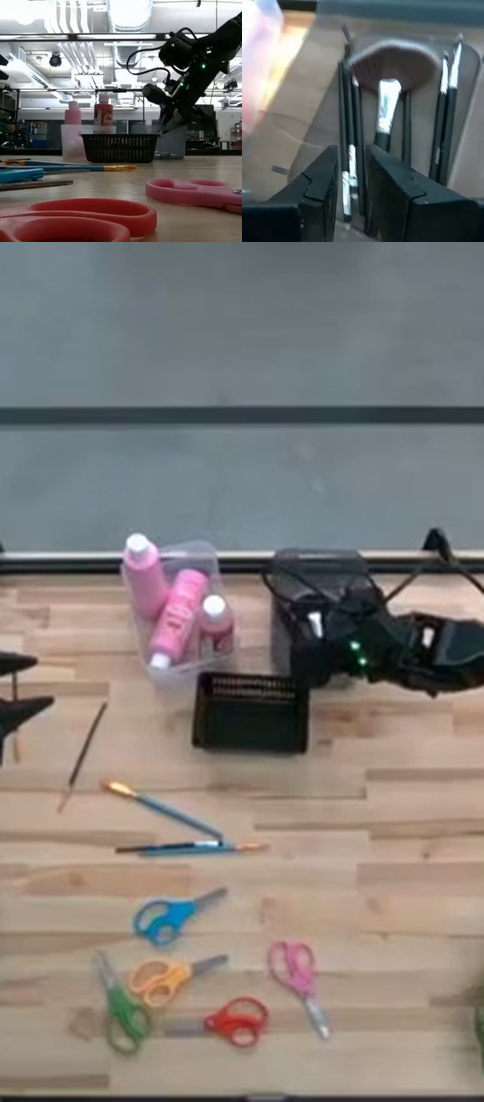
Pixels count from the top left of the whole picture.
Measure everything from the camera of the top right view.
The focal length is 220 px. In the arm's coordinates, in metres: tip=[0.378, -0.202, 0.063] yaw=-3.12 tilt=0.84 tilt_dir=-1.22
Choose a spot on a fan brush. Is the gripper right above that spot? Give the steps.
Fan brush: at (390, 74)
Where the gripper would land: (379, 179)
Error right in the image ≈ 0.018 m
Error up in the image ≈ 0.089 m
Image right, in the arm's axes = (cos(yaw), sin(yaw)) = (cos(-3.12), sin(-3.12)) = (-1.000, -0.022)
Image up, in the arm's axes = (-sin(yaw), cos(yaw)) = (0.022, -1.000)
Move = error right · image right + error up · image up = 0.018 · (-1.000, -0.022) + 0.089 · (0.022, -1.000) = (-0.016, -0.089) m
Target = tip + move = (0.378, -0.202) + (-0.016, -0.089) = (0.362, -0.291) m
Distance to move = √((-0.016)² + (-0.089)²) = 0.090 m
Lined up (within 0.02 m)? 0.090 ≥ 0.02, so no
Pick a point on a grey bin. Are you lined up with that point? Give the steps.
Grey bin: at (470, 128)
Where the gripper would land: (379, 179)
Error right in the image ≈ 0.072 m
Error up in the image ≈ 0.034 m
Image right, in the arm's axes = (cos(yaw), sin(yaw)) = (cos(-3.12), sin(-3.12)) = (-1.000, -0.022)
Image up, in the arm's axes = (-sin(yaw), cos(yaw)) = (0.022, -1.000)
Move = error right · image right + error up · image up = 0.072 · (-1.000, -0.022) + 0.034 · (0.022, -1.000) = (-0.071, -0.036) m
Target = tip + move = (0.378, -0.202) + (-0.071, -0.036) = (0.307, -0.238) m
Distance to move = √((-0.071)² + (-0.036)²) = 0.080 m
Lined up (within 0.02 m)? 0.080 ≥ 0.02, so no
